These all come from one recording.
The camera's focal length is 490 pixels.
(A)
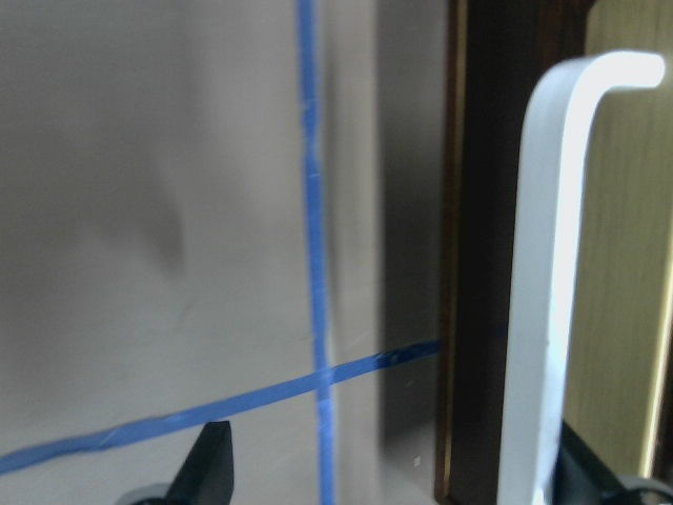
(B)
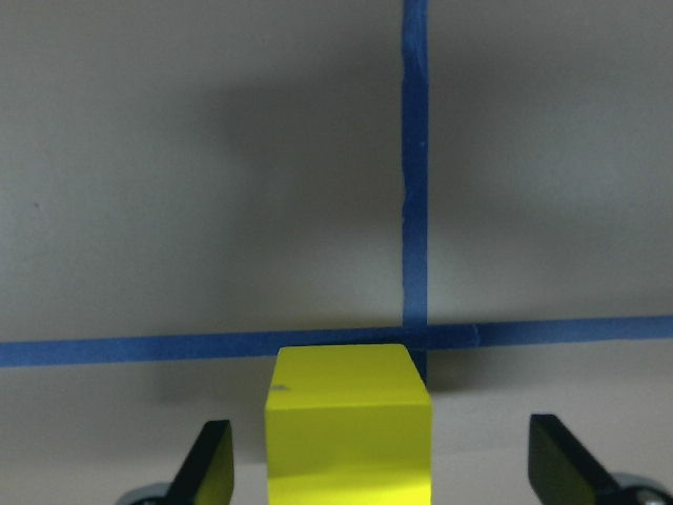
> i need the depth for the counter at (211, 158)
about 7 inches
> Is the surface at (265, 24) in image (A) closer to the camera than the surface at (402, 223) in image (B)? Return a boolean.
false
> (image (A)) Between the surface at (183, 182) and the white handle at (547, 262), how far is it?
about 6 inches
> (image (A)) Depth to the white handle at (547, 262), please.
about 5 inches
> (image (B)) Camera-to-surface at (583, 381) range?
about 8 inches
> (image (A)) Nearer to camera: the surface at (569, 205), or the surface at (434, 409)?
the surface at (569, 205)
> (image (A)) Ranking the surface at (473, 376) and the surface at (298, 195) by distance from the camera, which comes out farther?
the surface at (473, 376)
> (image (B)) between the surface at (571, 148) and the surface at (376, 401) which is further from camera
the surface at (571, 148)
